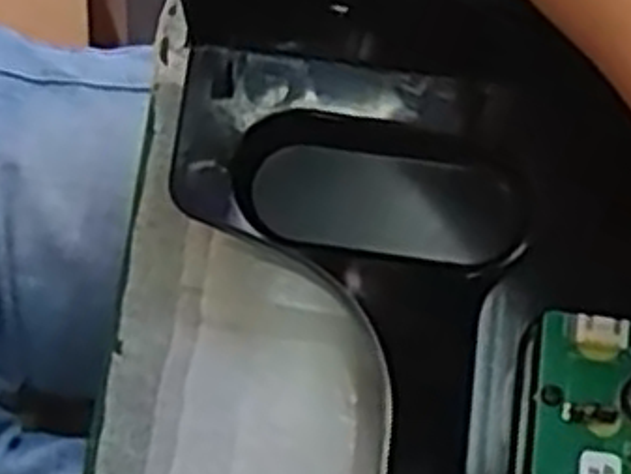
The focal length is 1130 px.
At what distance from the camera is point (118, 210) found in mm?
525

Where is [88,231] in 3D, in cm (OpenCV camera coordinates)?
(-10.6, -0.2, 52.5)

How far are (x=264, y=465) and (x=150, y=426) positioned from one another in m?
0.03

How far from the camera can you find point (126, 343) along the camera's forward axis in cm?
30.8

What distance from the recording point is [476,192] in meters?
0.32

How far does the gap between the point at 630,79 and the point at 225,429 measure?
0.458 ft

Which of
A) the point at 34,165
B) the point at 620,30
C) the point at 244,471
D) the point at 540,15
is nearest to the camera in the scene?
the point at 620,30

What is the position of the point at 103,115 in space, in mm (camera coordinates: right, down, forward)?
(-101, -58, 533)

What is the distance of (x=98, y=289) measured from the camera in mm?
527

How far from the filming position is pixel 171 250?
0.31 metres

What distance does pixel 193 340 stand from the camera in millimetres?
307

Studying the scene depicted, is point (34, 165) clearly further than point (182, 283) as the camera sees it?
Yes

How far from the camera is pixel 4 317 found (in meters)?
0.53

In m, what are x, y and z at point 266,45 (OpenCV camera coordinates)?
(-0.012, -0.049, 0.288)

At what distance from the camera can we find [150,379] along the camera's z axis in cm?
30.6

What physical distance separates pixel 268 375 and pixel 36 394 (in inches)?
11.36

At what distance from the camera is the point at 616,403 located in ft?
0.96

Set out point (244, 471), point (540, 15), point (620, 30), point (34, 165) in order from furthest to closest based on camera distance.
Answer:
point (34, 165), point (244, 471), point (540, 15), point (620, 30)

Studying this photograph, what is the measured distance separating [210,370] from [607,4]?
0.470 ft

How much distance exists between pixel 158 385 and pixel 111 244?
23.0 centimetres

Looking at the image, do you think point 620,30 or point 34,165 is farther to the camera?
point 34,165

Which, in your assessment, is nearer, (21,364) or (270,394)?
(270,394)

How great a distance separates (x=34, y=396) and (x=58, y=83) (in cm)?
15.7
